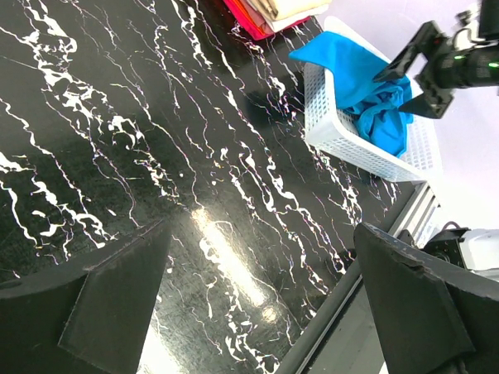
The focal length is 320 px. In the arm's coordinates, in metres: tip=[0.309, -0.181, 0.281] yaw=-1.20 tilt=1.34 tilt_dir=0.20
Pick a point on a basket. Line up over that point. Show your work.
Basket: at (332, 133)
Spot straight below the gripper: (119, 286)
Error right in the picture ≈ 0.265 m
Error up in the picture ≈ 0.256 m
Picture right, in the arm's axes = (cos(yaw), sin(yaw)) = (cos(-1.20), sin(-1.20)) = (0.362, -0.932)
Picture up, in the arm's axes = (-sin(yaw), cos(yaw)) = (0.932, 0.362)
Move = error right × picture right + error up × picture up = 0.265 × (0.362, -0.932) + 0.256 × (0.932, 0.362) = (0.335, -0.154) m
Target = tip + move = (0.309, -0.181) + (0.335, -0.154) = (0.644, -0.335) m
Length of the move = √(0.335² + (-0.154)²) = 0.369 m
Lined up before the move (within 0.02 m)? 0.369 ≥ 0.02, so no
